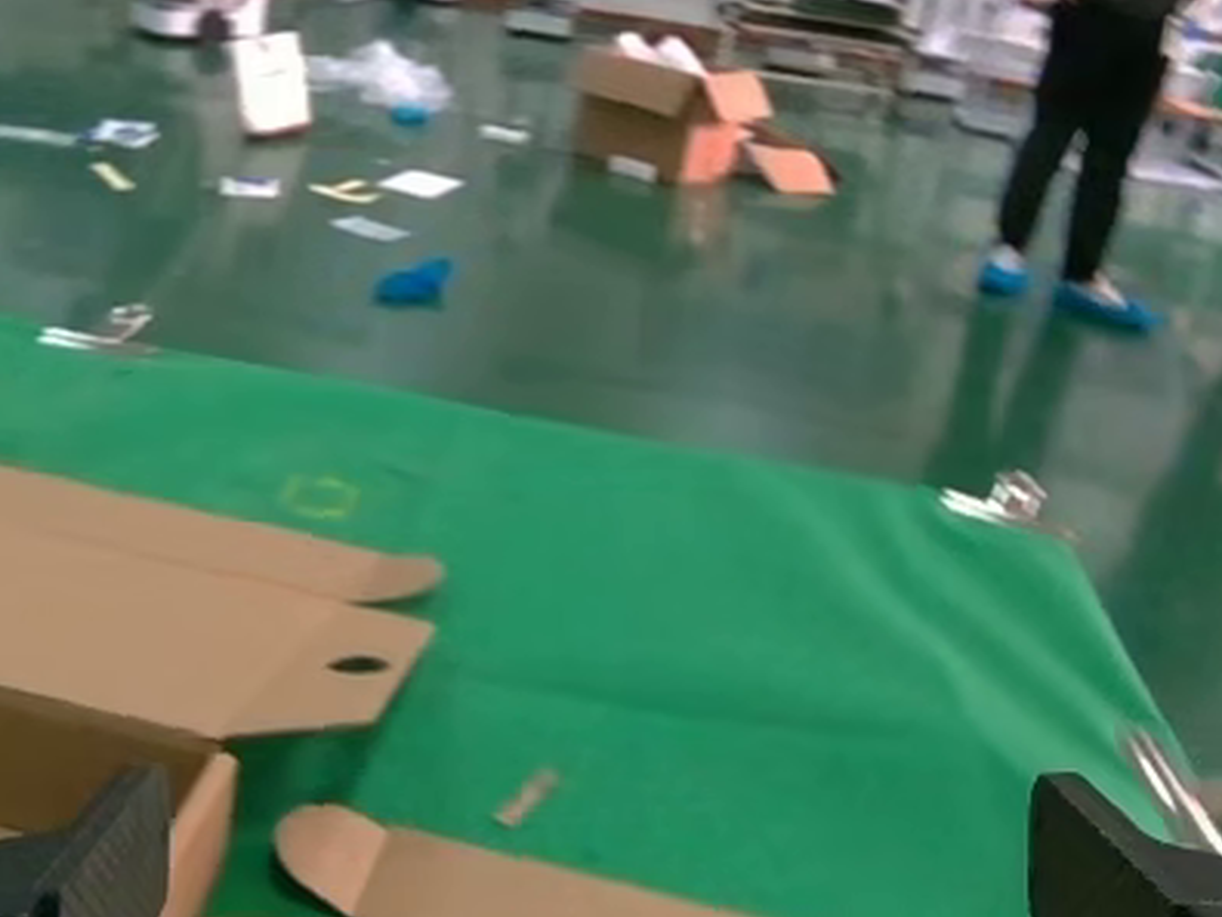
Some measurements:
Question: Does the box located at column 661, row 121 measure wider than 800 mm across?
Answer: No

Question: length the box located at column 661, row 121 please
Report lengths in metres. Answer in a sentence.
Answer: Measured along its longest side, the box located at column 661, row 121 is about 0.613 m.

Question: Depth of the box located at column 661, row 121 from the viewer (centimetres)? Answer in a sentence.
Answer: In camera coordinates, the box located at column 661, row 121 has a depth of 429.6 cm.

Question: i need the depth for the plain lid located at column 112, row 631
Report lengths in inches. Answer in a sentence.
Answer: The distance between the lens and the plain lid located at column 112, row 631 is 18.9 in.

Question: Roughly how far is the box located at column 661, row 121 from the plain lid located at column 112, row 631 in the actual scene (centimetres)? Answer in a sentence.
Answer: The vector from the box located at column 661, row 121 to the plain lid located at column 112, row 631 has a length of 393.3 cm.

